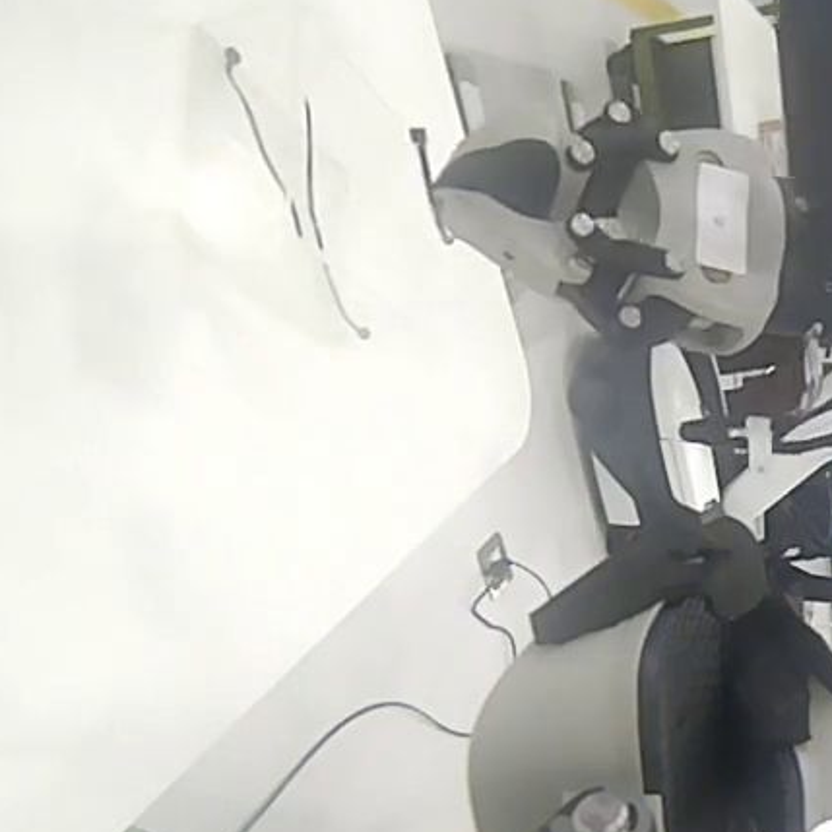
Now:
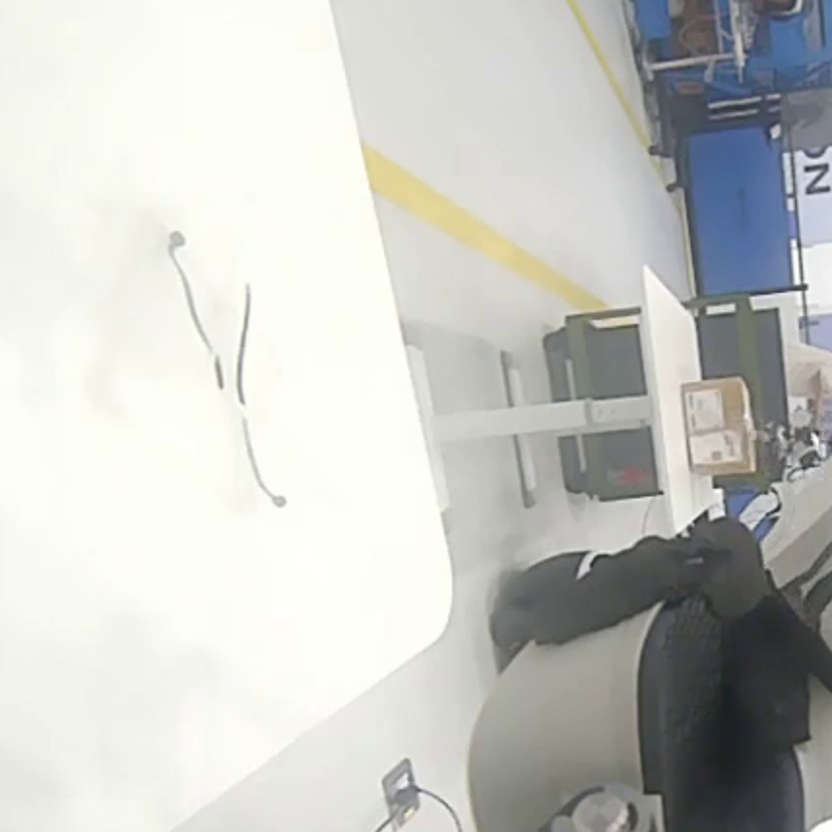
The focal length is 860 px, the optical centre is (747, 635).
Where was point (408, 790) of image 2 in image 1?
[500, 562]
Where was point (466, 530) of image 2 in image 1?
[533, 299]
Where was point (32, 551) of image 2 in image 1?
[156, 413]
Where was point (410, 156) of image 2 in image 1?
out of view
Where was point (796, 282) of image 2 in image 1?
out of view
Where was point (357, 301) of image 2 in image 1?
[409, 91]
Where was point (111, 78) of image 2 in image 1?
out of view
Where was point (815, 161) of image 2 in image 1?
out of view
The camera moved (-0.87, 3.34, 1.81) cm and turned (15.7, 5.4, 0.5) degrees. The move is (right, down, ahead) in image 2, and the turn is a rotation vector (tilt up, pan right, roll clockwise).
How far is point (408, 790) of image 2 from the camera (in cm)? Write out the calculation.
Match in image 1: (500, 562)
Lens distortion: small
Without the rotation = (500, 562) rotated by (-15.7, -5.4, -0.5) degrees = (405, 804)
Shift in y = 804 − 790 = 14 px
Pixels from centre = 804 − 635 = 169 px
Depth = (focal length × move down − pixels from centre × move ahead) ÷ shift = (860 × 3.34 − 169 × 1.81) ÷ 14 = (2872.4 − 305.89) ÷ 14 = 2566.51 ÷ 14 = 183.3 cm
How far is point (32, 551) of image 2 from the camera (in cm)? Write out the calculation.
Match in image 1: (156, 413)
Lens distortion: small
Without the rotation = (156, 413) rotated by (-15.7, -5.4, -0.5) degrees = (49, 652)
Shift in y = 652 − 551 = 101 px
Pixels from centre = 652 − 635 = 17 px
Depth = (focal length × move down − pixels from centre × move ahead) ÷ shift = (860 × 3.34 − 17 × 1.81) ÷ 101 = (2872.4 − 30.77) ÷ 101 = 2841.63 ÷ 101 = 28.1 cm
